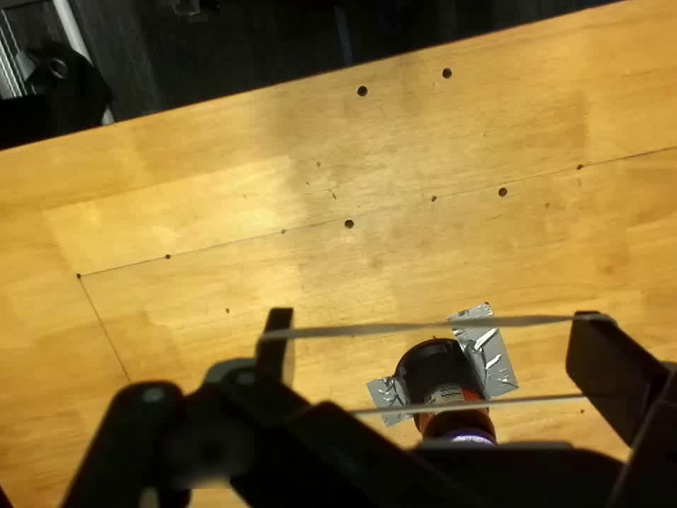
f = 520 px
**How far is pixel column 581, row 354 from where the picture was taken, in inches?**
Maybe 6.0in.

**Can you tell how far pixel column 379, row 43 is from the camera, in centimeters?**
I'd say 127.0cm.

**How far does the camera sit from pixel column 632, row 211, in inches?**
It's about 20.9in away.

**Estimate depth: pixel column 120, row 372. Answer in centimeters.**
61.7cm or so.

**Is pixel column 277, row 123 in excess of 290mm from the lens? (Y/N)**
Y

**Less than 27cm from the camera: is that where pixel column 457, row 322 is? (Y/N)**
N

